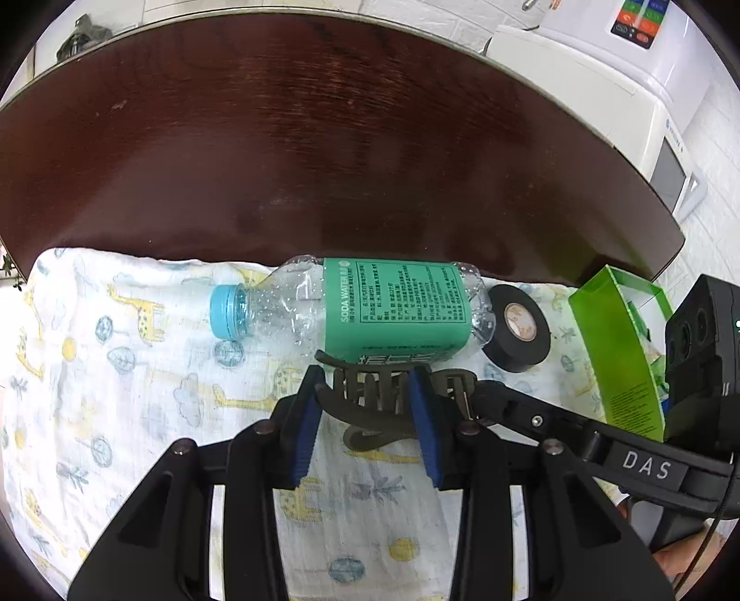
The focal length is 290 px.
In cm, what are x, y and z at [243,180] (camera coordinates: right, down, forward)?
(-6.4, -6.2, 12.1)

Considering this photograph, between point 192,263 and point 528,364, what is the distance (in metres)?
0.24

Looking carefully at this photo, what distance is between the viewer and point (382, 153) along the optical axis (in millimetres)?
123

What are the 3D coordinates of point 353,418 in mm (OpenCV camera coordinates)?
(-8, 44, 104)

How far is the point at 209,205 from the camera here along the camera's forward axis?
12.7cm

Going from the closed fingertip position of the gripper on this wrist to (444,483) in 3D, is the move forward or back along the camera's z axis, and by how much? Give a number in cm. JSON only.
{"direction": "back", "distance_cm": 6.8}

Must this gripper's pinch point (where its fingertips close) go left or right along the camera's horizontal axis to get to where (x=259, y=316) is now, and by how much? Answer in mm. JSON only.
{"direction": "left", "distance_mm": 60}

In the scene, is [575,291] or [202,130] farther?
[575,291]

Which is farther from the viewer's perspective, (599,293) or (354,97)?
(599,293)

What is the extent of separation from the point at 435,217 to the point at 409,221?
1.7 centimetres

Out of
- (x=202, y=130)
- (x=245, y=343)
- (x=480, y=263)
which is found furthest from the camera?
(x=480, y=263)

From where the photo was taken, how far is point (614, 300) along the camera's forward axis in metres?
0.21

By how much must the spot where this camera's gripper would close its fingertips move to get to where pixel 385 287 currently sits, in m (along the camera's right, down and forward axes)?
(0.006, -0.042, 0.002)

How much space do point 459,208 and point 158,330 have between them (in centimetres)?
20.5

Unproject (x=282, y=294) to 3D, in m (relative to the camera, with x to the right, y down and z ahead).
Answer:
(-0.042, -0.005, 0.129)

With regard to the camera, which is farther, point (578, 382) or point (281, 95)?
point (578, 382)

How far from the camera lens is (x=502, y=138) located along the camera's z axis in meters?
0.12

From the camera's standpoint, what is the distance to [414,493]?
13.7 cm

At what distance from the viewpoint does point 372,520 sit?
0.12 metres

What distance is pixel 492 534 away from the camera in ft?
0.13

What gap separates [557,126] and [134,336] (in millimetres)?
286

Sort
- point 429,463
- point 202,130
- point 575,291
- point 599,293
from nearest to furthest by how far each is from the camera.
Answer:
point 429,463 → point 202,130 → point 599,293 → point 575,291

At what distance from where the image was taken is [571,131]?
11.2cm

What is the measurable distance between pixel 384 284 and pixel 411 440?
9.4 cm

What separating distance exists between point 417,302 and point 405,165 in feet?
0.23

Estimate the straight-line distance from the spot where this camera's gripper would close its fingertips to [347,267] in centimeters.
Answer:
5.4

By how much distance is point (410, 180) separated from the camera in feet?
0.46
